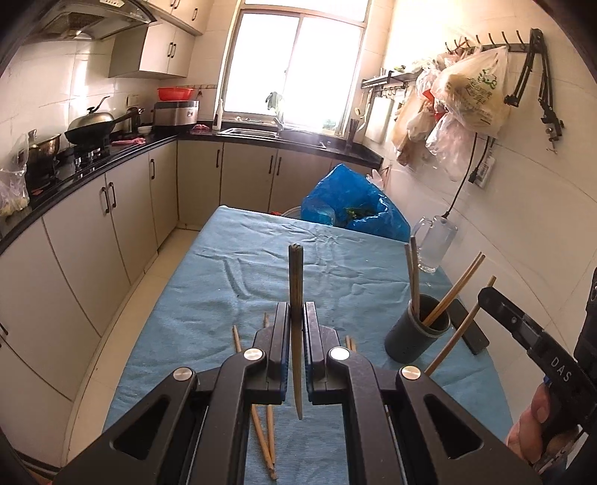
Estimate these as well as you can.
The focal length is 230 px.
Give the pixel coordinates of the blue plastic bag. (Use "null" if it's out of view.)
<351, 205>

Work out which of the blue tablecloth located at <209, 291> and the spot at <386, 128> is closer to the camera. (Use "null" if it's out of view.)
blue tablecloth located at <209, 291>

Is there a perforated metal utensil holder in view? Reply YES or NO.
NO

Guess how far the dark round holder is from the lens. Use mm. Digits only. (Use "null" if it's out of view.)
297

